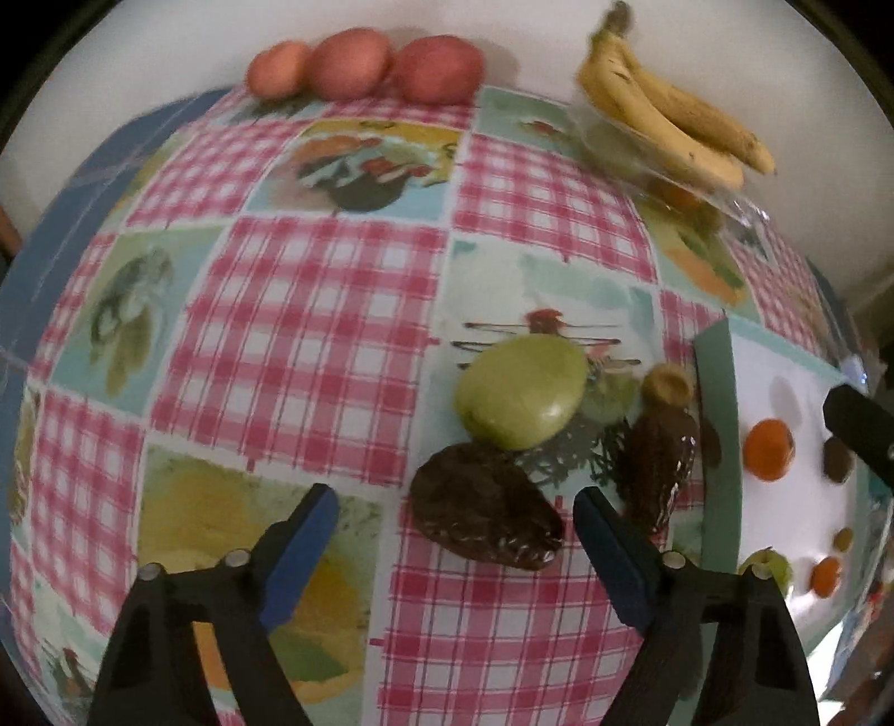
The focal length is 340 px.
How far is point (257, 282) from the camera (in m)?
0.14
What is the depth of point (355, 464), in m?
0.12
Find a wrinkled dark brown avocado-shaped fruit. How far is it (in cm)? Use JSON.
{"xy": [473, 502], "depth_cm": 9.6}
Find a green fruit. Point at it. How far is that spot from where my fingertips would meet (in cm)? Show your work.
Where the fingertips would meet: at (452, 482), depth ≈ 13.1 cm
Green fruit: at (519, 391), depth ≈ 10.6 cm
Forward = object depth − fingertip depth = 10.6 − 13.1 = -2.5 cm
Right of the fingertips ≈ 2.1 cm
Down from the fingertips ≈ -3.5 cm
Distance = √(forward² + right² + down²) = √((-2.5)² + 2.1² + (-3.5)²) = 4.8 cm
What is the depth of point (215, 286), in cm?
13.6
